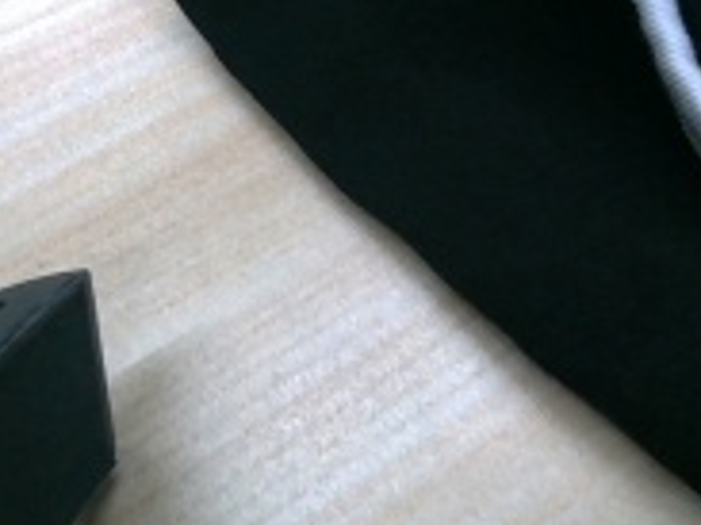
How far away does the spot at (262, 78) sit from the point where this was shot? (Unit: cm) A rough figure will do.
Its depth is about 12 centimeters.

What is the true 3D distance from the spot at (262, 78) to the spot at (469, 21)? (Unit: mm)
I'd say 31 millimeters.

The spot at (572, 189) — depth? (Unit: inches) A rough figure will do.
About 4 inches from the camera.

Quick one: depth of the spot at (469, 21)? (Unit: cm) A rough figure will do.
Depth: 11 centimeters.

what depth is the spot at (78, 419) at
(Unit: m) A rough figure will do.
Close to 0.08 meters.

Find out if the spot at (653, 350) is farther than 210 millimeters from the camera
no

